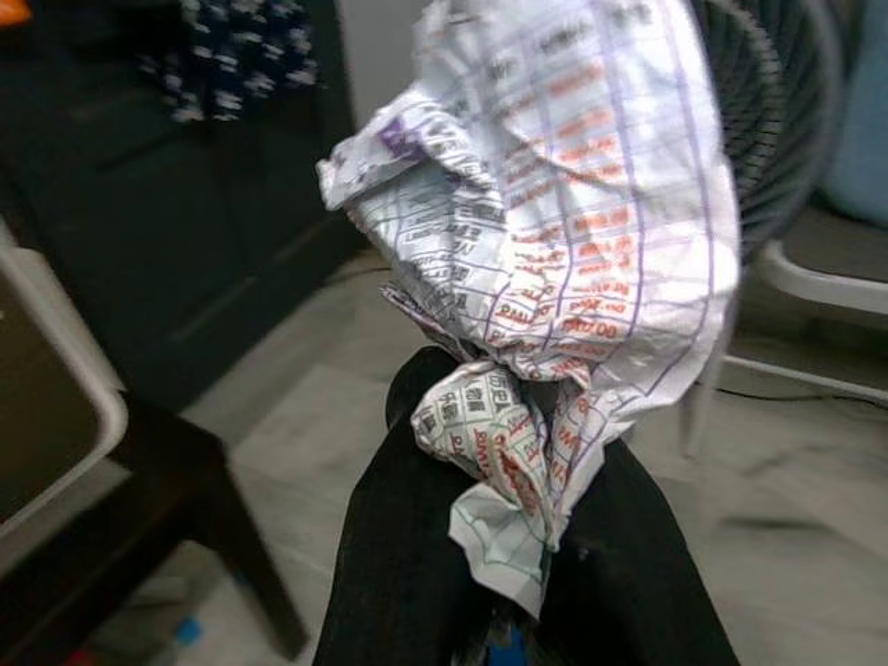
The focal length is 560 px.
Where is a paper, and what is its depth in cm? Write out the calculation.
Pixel: (541, 190)
Edge pixels: (426, 331), (736, 214)
Span in pixels = √((736 - 426)² + (331 - 214)²) = 331 px
Physical span ≈ 4.1 cm
Depth = focal length × physical span / span in pixels = 560 × 4.1 / 331 = 6.9 cm
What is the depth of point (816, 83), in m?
0.34
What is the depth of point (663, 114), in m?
0.06
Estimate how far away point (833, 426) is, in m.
0.99
